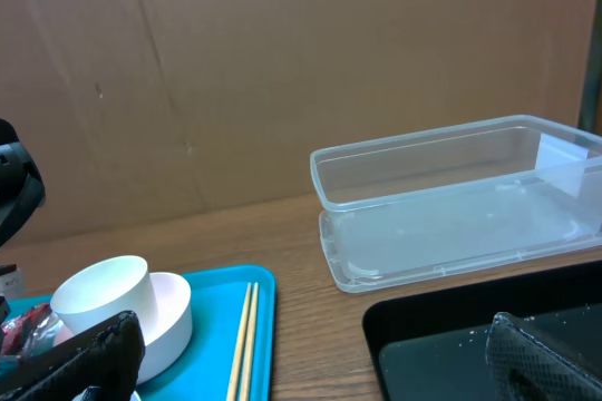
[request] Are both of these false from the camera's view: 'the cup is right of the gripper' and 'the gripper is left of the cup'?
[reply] Yes
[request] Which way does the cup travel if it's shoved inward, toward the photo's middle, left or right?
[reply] Right
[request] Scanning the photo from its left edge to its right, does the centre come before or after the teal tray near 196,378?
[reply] After
